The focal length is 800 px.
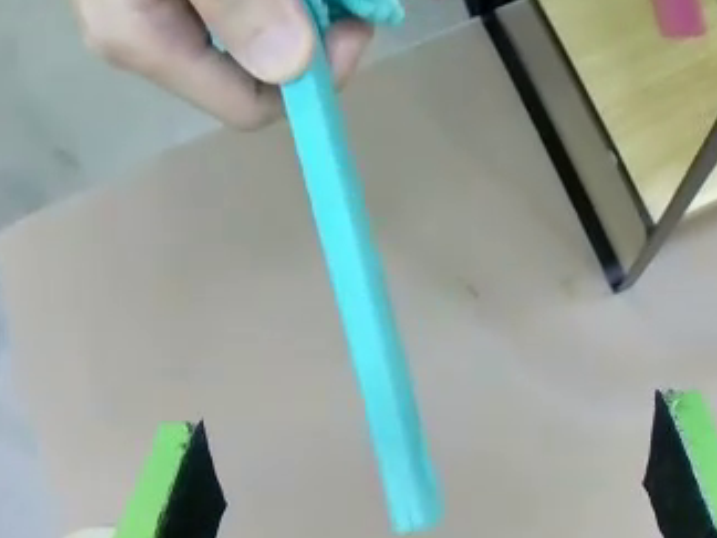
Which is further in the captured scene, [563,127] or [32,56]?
[32,56]

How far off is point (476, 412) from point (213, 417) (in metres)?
0.165

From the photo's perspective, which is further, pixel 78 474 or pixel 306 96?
pixel 78 474

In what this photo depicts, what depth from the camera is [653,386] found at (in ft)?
1.479

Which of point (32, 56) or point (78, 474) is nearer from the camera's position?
point (78, 474)

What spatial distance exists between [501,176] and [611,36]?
172 mm

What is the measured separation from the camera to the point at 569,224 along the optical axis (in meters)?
0.479

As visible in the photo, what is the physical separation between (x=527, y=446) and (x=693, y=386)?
104mm

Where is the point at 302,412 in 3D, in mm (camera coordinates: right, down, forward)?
(-35, 89, 493)

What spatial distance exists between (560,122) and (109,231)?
0.316 m

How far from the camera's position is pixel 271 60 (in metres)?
0.184

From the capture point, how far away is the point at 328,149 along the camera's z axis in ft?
0.631

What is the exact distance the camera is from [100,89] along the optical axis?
1.653 meters

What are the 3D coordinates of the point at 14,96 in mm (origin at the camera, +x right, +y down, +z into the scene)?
(-793, -381, 1704)

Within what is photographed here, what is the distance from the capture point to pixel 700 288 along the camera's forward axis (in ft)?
1.492

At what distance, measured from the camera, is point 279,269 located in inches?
20.24

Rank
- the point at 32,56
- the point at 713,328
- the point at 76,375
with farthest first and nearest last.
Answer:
the point at 32,56
the point at 76,375
the point at 713,328

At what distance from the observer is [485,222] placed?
0.492 metres

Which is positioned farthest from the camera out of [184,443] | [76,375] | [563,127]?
[76,375]

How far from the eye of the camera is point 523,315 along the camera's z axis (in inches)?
18.71

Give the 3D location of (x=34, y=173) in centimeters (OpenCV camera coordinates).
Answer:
(-70.7, -19.6, 164.9)

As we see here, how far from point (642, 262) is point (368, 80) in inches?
9.50

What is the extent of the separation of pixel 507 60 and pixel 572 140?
69mm
